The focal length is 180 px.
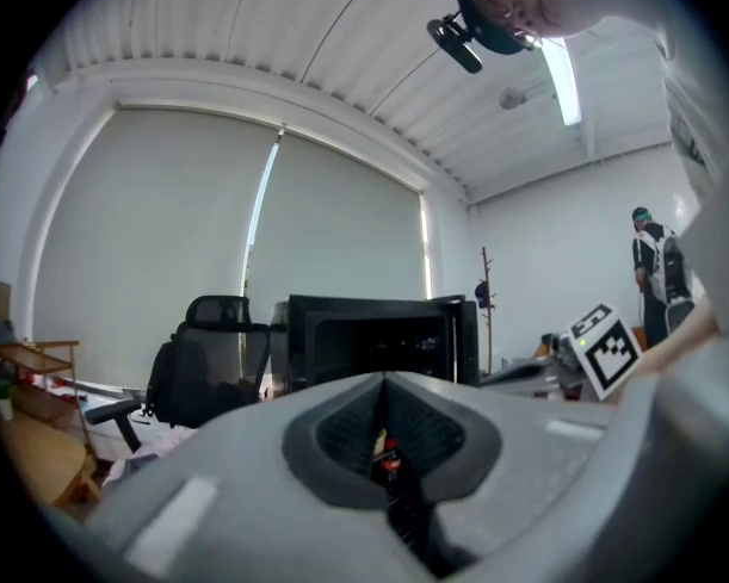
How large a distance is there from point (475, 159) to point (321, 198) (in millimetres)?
2008

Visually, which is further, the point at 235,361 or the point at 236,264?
the point at 236,264

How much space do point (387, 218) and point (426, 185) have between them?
32.03 inches

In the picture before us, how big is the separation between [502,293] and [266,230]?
2.835 m

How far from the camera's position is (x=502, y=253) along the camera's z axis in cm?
212.7

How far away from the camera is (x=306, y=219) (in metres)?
1.264

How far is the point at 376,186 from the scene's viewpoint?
1668 millimetres

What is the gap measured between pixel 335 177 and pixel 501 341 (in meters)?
2.868

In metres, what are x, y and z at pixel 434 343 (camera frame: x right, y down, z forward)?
(0.174, 0.133, 0.419)

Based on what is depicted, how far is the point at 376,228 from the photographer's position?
1.625 metres

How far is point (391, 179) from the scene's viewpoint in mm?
1802

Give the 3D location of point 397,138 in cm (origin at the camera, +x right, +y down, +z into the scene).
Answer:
(32.6, -160.1, 150.7)

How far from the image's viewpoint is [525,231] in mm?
1858

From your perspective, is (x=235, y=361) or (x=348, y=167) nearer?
(x=235, y=361)

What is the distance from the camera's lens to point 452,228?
6.782 feet

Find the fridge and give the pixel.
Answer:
(376,334)

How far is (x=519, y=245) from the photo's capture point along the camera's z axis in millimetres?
1934

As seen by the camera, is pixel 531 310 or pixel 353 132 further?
pixel 531 310
